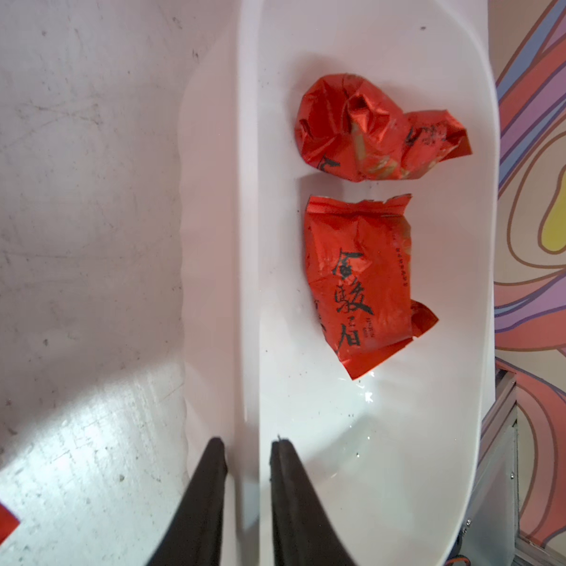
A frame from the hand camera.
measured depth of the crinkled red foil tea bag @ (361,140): 14.2 cm
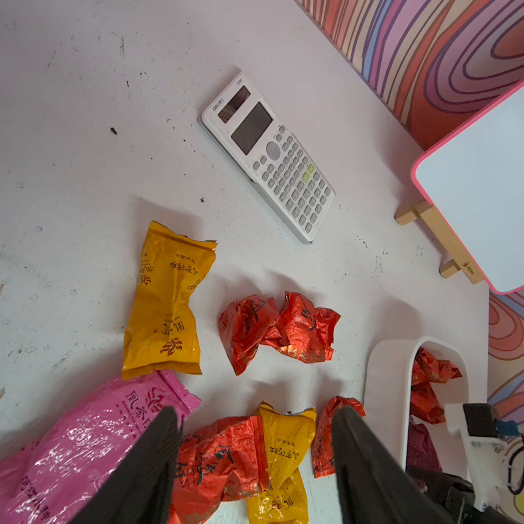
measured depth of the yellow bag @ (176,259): 20.9 cm
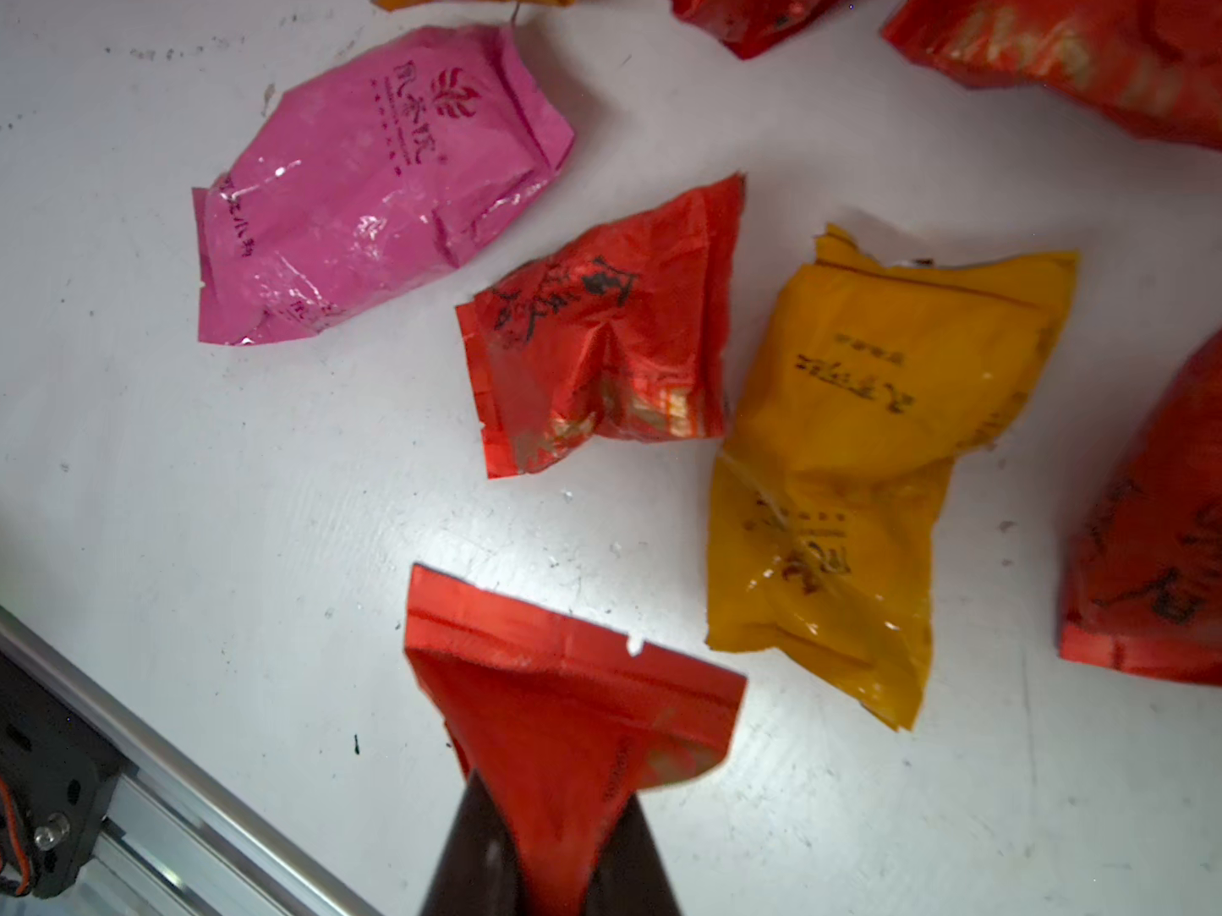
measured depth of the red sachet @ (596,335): 13.8 cm
